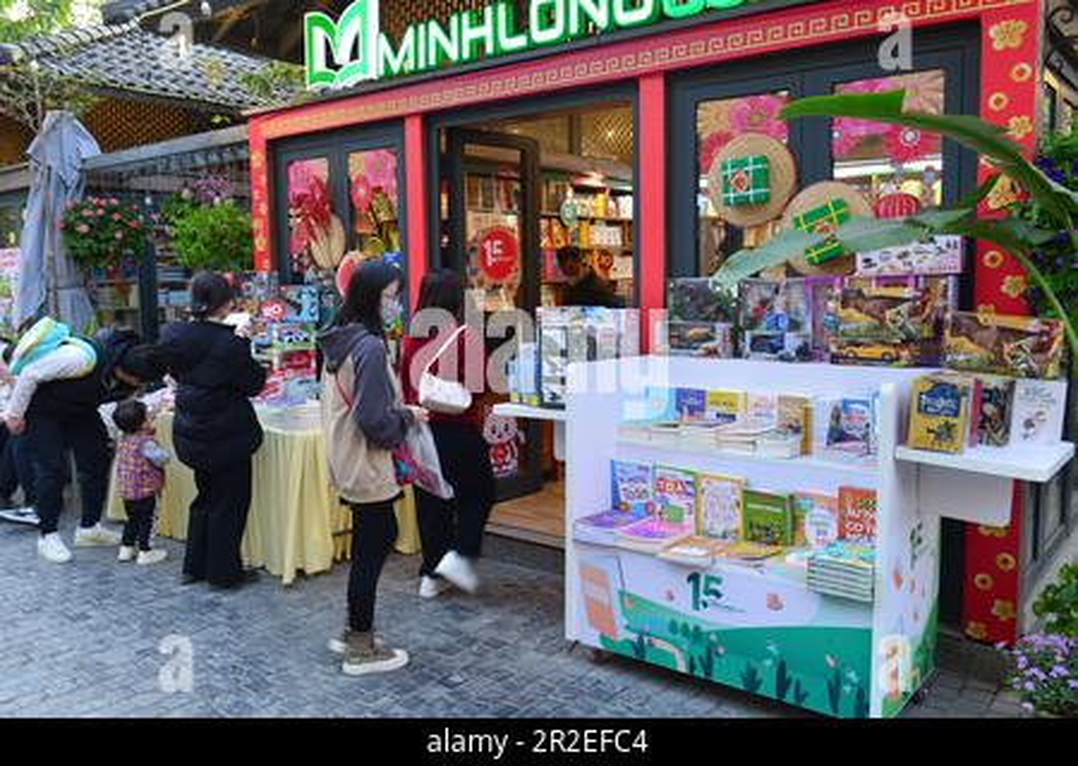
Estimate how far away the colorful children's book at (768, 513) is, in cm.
375.8
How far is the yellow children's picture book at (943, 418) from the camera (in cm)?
323.6
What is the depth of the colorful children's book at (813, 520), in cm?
364.8
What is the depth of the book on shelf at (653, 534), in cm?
389.3
